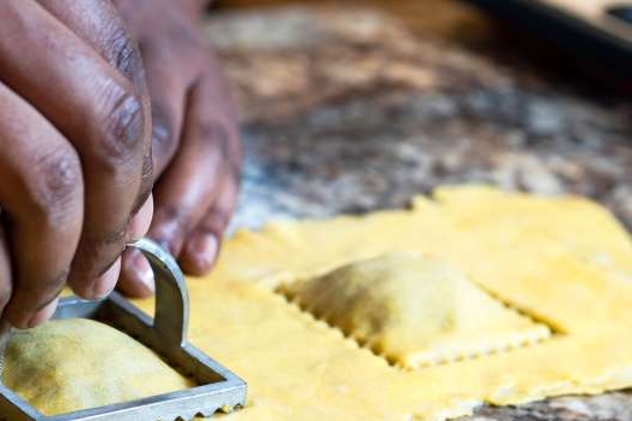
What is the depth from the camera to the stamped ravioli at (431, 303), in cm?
50.9
